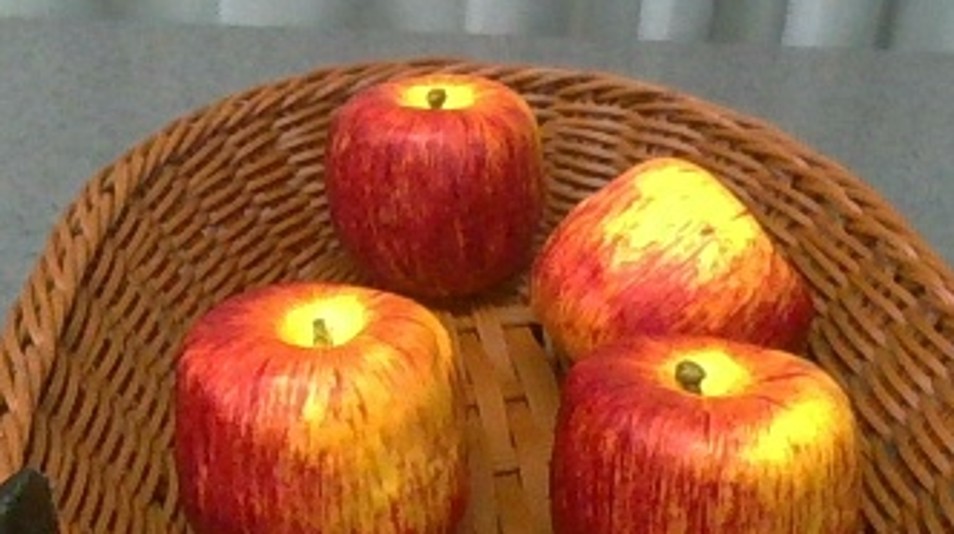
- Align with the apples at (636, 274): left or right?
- Right.
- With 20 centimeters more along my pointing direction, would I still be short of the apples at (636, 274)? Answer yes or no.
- No.
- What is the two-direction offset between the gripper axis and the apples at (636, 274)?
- Right: 4.7 centimeters; down: 8.6 centimeters.
